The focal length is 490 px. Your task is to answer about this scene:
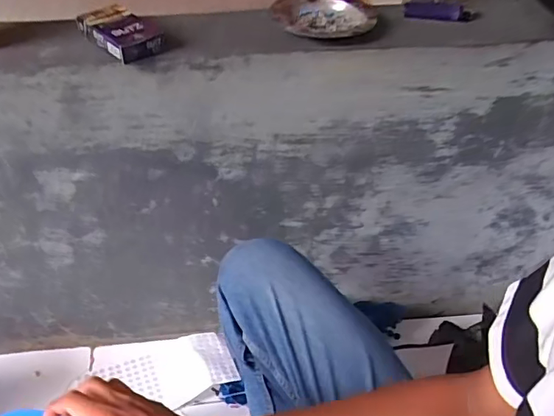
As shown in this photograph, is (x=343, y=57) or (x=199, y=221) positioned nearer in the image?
(x=343, y=57)

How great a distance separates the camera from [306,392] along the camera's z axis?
1.614ft

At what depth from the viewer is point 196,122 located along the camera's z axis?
590 mm

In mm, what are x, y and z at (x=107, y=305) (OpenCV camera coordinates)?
(-282, 163, 776)

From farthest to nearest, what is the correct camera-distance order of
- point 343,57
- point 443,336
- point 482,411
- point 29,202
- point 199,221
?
1. point 443,336
2. point 199,221
3. point 29,202
4. point 343,57
5. point 482,411

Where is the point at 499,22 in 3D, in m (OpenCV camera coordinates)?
(0.248, -0.203, 0.608)

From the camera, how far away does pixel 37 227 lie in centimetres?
65.3

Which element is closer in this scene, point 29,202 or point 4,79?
point 4,79

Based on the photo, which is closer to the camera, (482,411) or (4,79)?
(482,411)

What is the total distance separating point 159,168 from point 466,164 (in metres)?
0.41

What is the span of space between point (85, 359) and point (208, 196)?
1.320 feet

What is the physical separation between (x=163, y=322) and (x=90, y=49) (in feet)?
1.52

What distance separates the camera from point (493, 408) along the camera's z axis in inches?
14.96

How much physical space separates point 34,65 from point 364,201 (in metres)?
0.45

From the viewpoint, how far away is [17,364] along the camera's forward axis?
80.7 cm

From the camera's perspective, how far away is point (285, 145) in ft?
2.06

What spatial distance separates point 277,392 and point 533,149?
466 mm

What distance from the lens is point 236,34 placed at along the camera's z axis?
1.820 ft

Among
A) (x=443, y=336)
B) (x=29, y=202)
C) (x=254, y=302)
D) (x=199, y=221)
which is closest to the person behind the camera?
(x=254, y=302)

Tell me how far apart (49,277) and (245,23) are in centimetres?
46.1

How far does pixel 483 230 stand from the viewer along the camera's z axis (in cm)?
78.4

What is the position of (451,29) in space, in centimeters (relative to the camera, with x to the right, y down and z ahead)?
(19.4, -19.6, 60.2)

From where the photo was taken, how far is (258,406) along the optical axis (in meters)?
0.56
